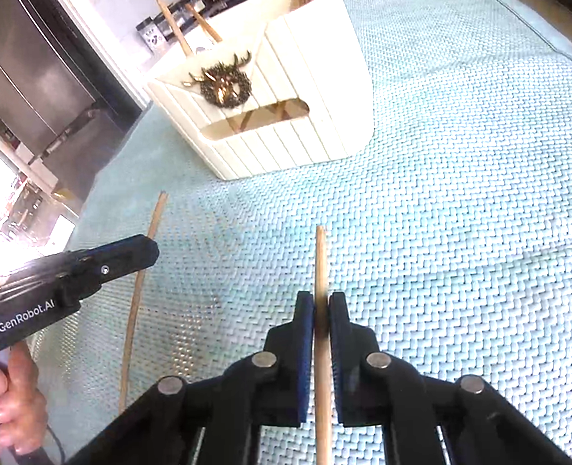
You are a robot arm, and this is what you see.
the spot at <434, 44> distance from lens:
272 millimetres
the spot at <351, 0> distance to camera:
447 millimetres
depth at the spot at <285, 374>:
77 millimetres
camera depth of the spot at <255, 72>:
175 millimetres
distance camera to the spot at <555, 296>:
111 millimetres
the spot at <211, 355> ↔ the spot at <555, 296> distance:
214 millimetres
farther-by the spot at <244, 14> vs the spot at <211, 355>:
50 millimetres
